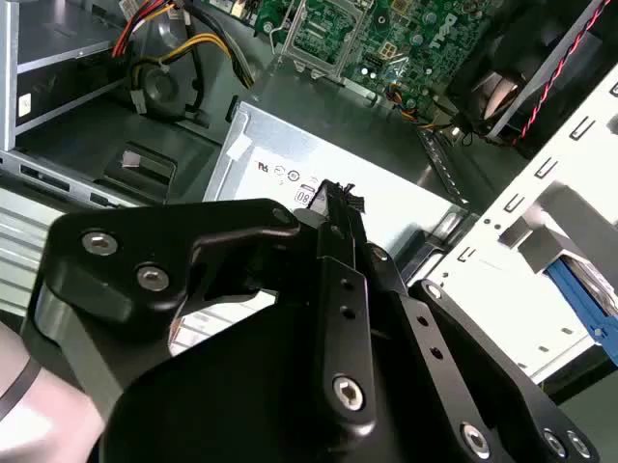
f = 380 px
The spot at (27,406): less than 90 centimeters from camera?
yep
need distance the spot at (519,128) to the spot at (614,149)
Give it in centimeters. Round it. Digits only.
24
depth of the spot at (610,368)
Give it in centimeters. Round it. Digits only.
162
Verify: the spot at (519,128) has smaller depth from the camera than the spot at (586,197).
yep
